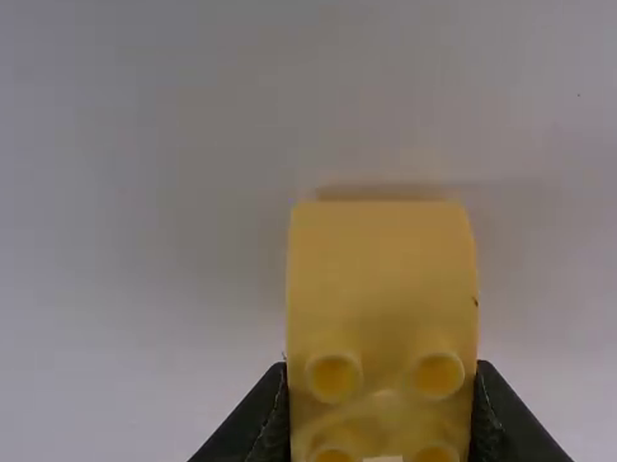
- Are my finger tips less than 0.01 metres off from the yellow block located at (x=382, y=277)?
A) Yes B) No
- B
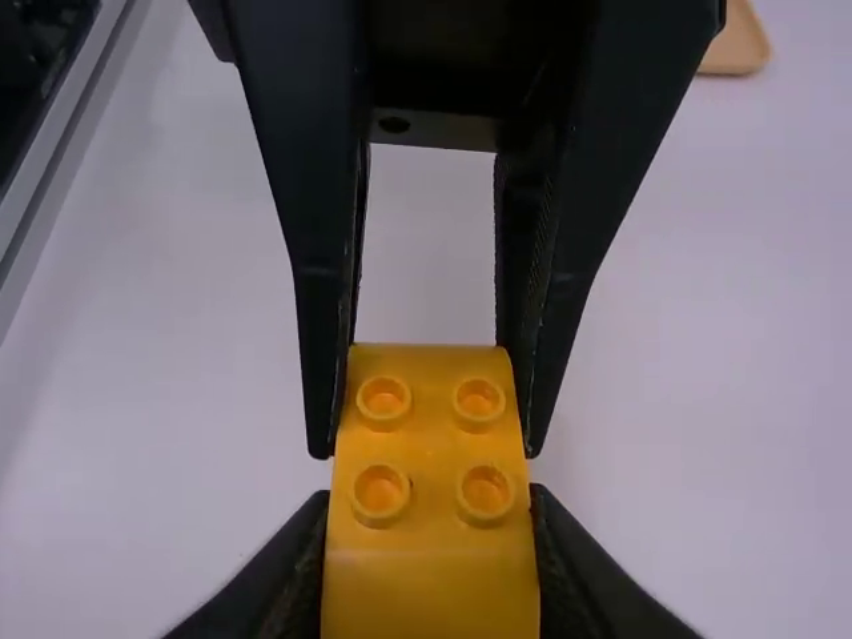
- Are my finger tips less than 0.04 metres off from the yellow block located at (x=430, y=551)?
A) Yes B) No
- A
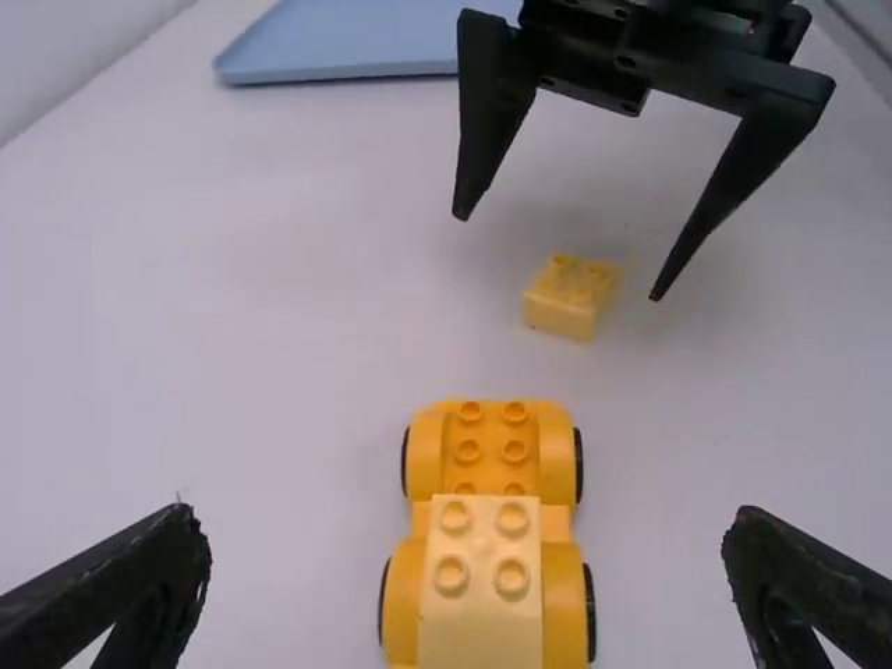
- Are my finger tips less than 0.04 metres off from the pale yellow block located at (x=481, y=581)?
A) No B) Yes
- A
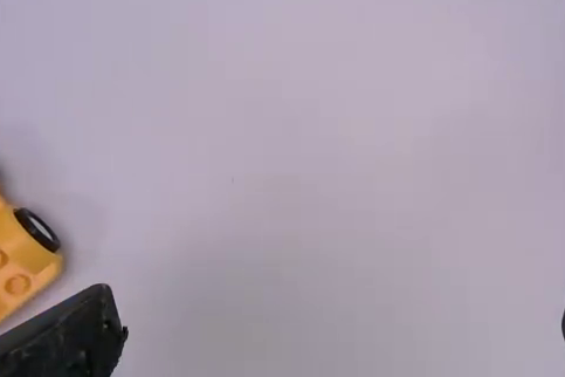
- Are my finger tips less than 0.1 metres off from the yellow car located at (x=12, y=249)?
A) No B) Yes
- A
